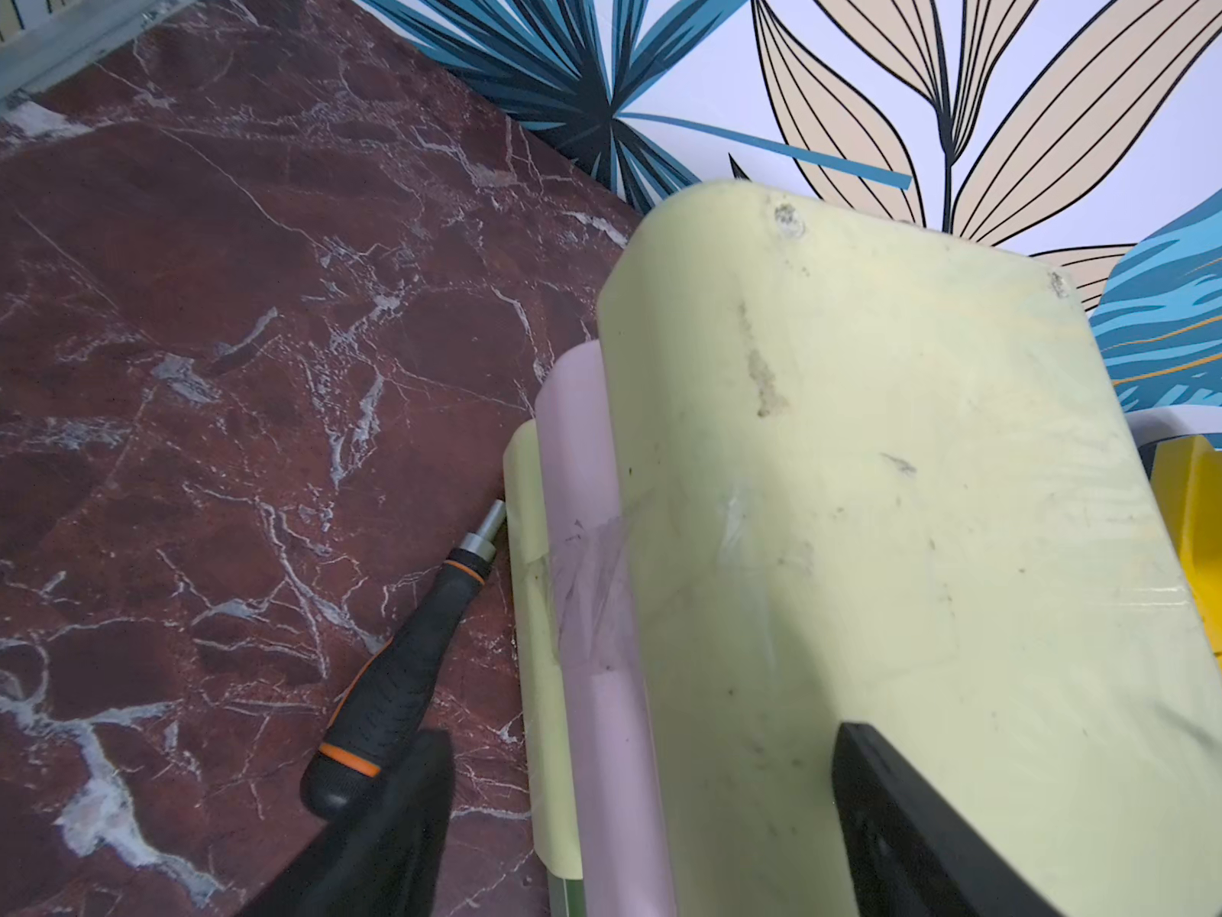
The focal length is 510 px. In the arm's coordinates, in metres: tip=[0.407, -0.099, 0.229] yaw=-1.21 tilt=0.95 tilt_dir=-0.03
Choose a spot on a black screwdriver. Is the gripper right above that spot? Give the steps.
Black screwdriver: at (409, 665)
Spot straight below the gripper: (449, 703)
Gap right in the picture ≈ -0.024 m
Gap up in the picture ≈ 0.016 m
Picture right, in the arm's axes = (cos(yaw), sin(yaw)) = (cos(-1.21), sin(-1.21)) = (0.353, -0.936)
Picture up, in the arm's axes = (-sin(yaw), cos(yaw)) = (0.936, 0.353)
Move = gap right × picture right + gap up × picture up = -0.024 × (0.353, -0.936) + 0.016 × (0.936, 0.353) = (0.007, 0.028) m
New position = tip + move = (0.407, -0.099) + (0.007, 0.028) = (0.414, -0.071) m
Length of the move = √(0.007² + 0.028²) = 0.029 m
Lined up (within 0.02 m)? 0.029 ≥ 0.02, so no
